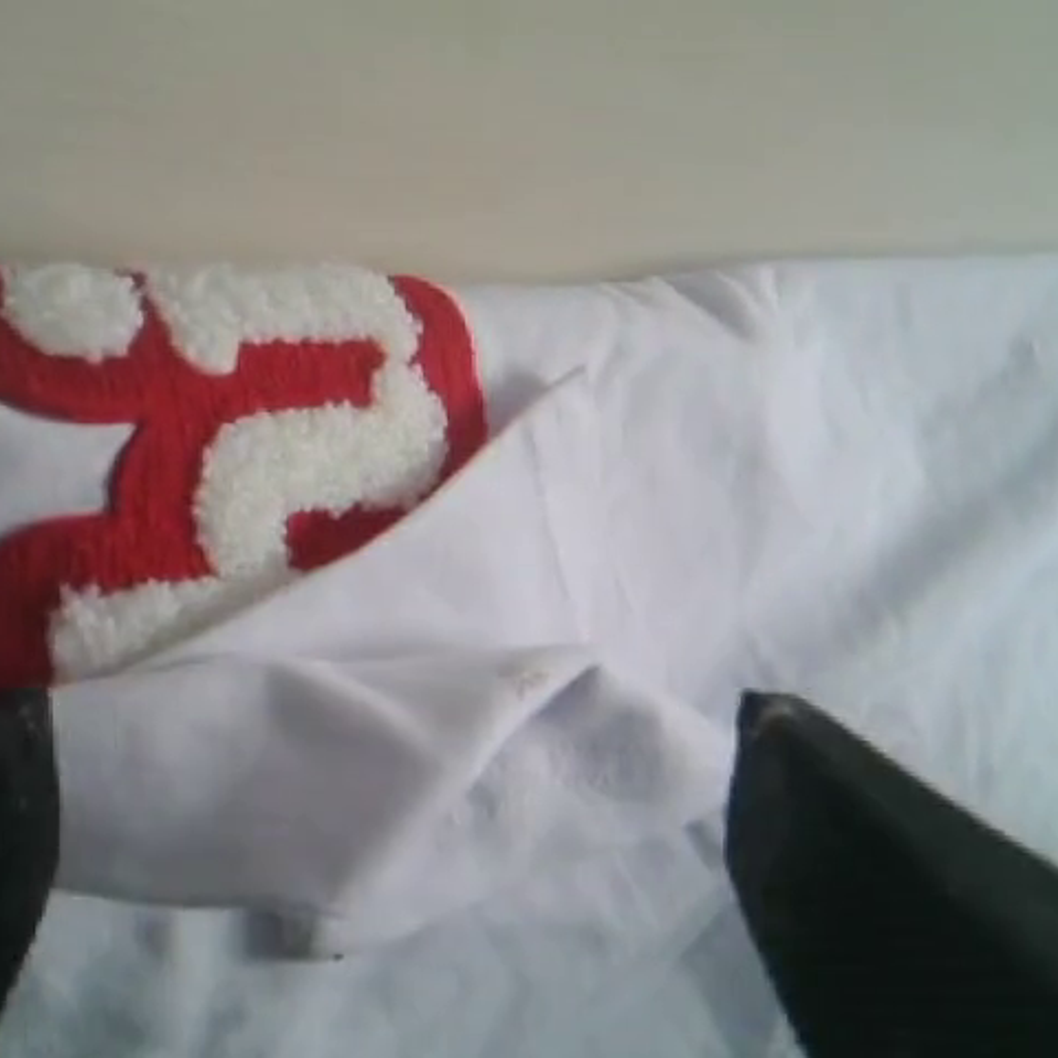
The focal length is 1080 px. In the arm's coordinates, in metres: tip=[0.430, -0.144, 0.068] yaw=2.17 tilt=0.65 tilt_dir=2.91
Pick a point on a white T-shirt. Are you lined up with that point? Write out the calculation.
White T-shirt: pixel (417, 770)
Going straight down, the gripper lands at: (261, 717)
Gap right in the picture ≈ 0.023 m
Gap up in the picture ≈ -0.009 m
Picture right, in the arm's axes = (cos(yaw), sin(yaw)) = (cos(2.17), sin(2.17)) = (-0.564, 0.826)
Picture up, in the arm's axes = (-sin(yaw), cos(yaw)) = (-0.826, -0.564)
Move = gap right × picture right + gap up × picture up = 0.023 × (-0.564, 0.826) + (-0.009) × (-0.826, -0.564) = (-0.006, 0.024) m
Target = tip + move = (0.430, -0.144) + (-0.006, 0.024) = (0.424, -0.120) m
Length of the move = √((-0.006)² + 0.024²) = 0.025 m
Lined up (within 0.02 m)? 0.025 ≥ 0.02, so no
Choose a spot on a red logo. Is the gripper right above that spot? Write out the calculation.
Red logo: pixel (208, 450)
Going straight down, the gripper lands at: (261, 717)
Gap right in the picture ≈ -0.007 m
Gap up in the picture ≈ 0.038 m
Picture right, in the arm's axes = (cos(yaw), sin(yaw)) = (cos(2.17), sin(2.17)) = (-0.564, 0.826)
Picture up, in the arm's axes = (-sin(yaw), cos(yaw)) = (-0.826, -0.564)
Move = gap right × picture right + gap up × picture up = -0.007 × (-0.564, 0.826) + 0.038 × (-0.826, -0.564) = (-0.027, -0.027) m
Target = tip + move = (0.430, -0.144) + (-0.027, -0.027) = (0.403, -0.171) m
Length of the move = √((-0.027)² + (-0.027)²) = 0.038 m
Lined up (within 0.02 m)? 0.038 ≥ 0.02, so no
